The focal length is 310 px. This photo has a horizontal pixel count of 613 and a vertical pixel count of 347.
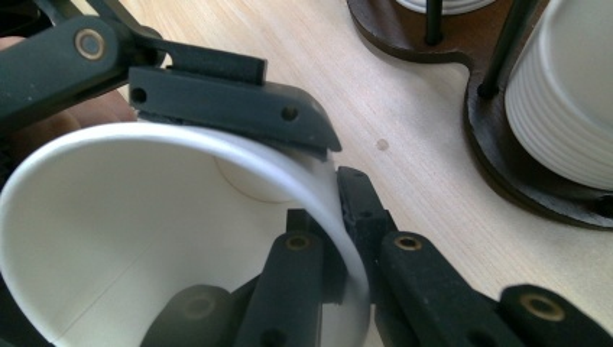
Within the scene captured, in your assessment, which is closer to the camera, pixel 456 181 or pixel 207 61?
pixel 207 61

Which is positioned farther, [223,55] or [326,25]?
[326,25]

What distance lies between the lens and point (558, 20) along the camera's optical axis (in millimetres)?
93

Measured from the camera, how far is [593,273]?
0.407 feet

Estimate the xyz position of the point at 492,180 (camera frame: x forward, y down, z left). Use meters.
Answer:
(0.142, 0.003, -0.085)

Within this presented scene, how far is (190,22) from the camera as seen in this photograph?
0.740ft

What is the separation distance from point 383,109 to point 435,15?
49 millimetres

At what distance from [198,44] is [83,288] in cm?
18.7

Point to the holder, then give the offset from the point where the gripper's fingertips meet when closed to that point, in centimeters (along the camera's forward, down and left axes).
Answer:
[499,155], offset (2.1, -1.6, -7.4)

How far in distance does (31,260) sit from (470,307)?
8.6cm

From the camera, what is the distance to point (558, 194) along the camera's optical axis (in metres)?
0.124

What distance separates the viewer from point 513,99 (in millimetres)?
124

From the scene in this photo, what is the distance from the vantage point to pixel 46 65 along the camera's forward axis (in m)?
0.057

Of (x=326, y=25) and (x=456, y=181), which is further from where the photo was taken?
(x=326, y=25)

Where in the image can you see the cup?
[166,239]

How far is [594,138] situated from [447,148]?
6.2cm

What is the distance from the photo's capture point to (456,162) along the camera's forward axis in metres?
0.149

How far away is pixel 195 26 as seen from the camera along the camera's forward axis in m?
0.223

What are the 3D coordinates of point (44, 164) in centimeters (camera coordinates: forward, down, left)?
(5.6, -0.2, 4.7)
